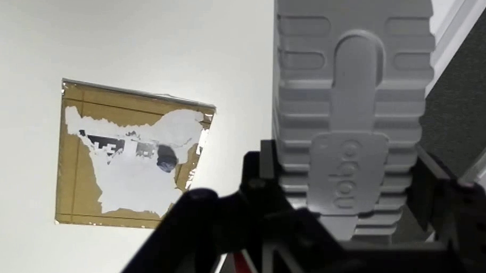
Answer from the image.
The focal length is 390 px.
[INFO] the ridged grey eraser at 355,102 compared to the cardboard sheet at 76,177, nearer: ridged grey eraser
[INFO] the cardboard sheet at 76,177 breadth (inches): 7.8
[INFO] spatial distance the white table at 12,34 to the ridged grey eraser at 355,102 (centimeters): 46.0
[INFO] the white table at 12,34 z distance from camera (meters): 0.447
